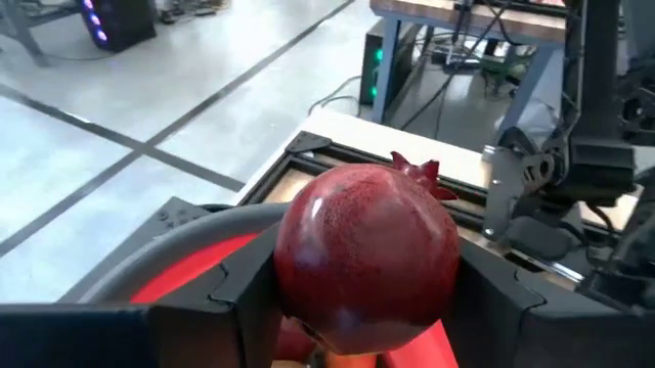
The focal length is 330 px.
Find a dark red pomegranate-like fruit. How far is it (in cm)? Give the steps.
Position in the image: (366, 255)
Endpoints: (274, 258), (457, 248)
Apparent size = sqrt((457 - 274)**2 + (258 - 248)**2) = 183 px
True size ~ 4.4 cm
Distance from the camera = focal length * true size / apparent size = 330 * 4.4 / 183 = 7.9 cm
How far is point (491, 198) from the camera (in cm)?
48.2
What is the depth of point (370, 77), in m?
1.997
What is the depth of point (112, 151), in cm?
179.6
